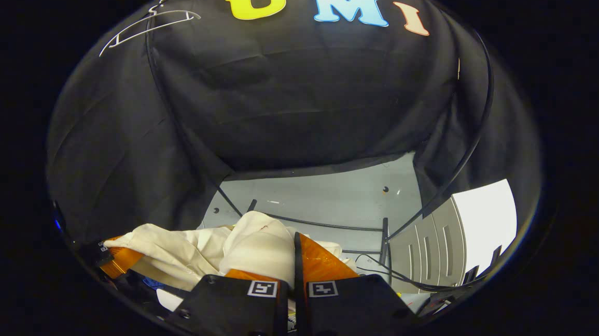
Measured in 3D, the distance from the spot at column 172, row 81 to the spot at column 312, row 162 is 1.19 m.
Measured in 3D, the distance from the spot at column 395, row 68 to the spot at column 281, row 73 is 0.61 m.
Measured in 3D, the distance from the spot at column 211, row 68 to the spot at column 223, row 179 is 1.10 m.
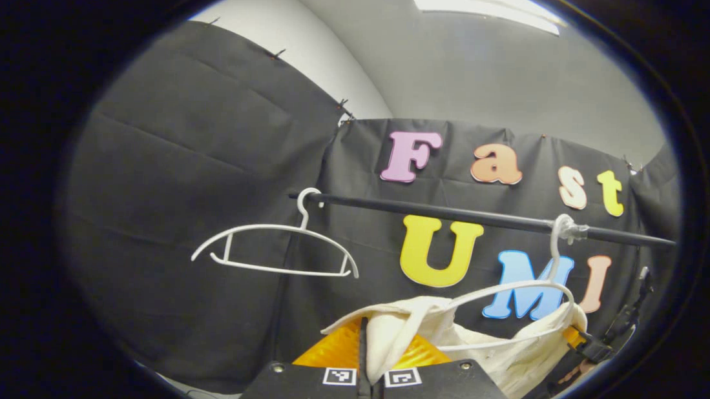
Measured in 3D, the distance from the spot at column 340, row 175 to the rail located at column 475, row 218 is 0.94 m.
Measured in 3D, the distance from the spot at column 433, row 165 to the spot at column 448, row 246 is 0.46 m.
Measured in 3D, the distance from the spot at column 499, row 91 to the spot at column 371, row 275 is 2.54 m.
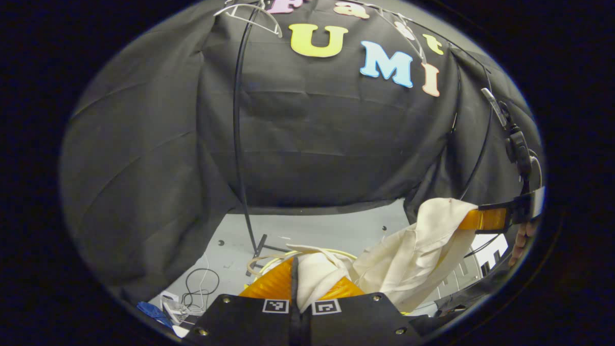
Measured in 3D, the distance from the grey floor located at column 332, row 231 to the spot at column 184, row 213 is 1.01 m.
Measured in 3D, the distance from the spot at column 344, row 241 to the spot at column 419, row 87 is 1.35 m.
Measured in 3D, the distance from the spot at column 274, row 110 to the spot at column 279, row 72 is 0.24 m.
